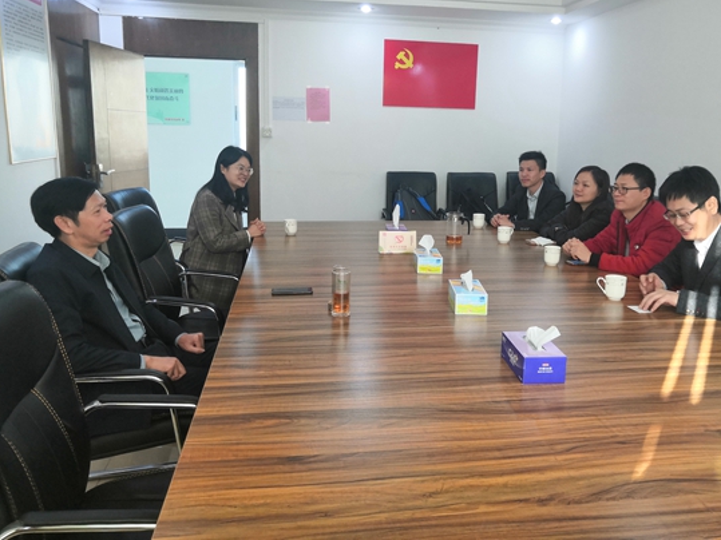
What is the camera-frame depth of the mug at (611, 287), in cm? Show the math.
Edges: (595, 282), (627, 282)
Physical size parallel to the image plane ≈ 12.8 cm
Size in the image = 627 - 595 = 32 px
Focal length ≈ 630 px
Distance = focal length · physical size / size in the image = 630 · 12.8 / 32 = 252.0 cm
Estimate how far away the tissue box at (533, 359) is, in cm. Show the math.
Edges: (501, 356), (566, 356)
Physical size parallel to the image plane ≈ 18.3 cm
Size in the image = 566 - 501 = 65 px
Distance = focal length · physical size / size in the image = 630 · 18.3 / 65 = 177.4 cm
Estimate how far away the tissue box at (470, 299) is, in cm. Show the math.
Edges: (448, 297), (488, 297)
Physical size parallel to the image plane ≈ 15.3 cm
Size in the image = 488 - 448 = 40 px
Distance = focal length · physical size / size in the image = 630 · 15.3 / 40 = 241.0 cm
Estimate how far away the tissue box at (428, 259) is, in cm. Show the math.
Edges: (414, 261), (443, 261)
Physical size parallel to the image plane ≈ 13.7 cm
Size in the image = 443 - 414 = 29 px
Distance = focal length · physical size / size in the image = 630 · 13.7 / 29 = 297.6 cm
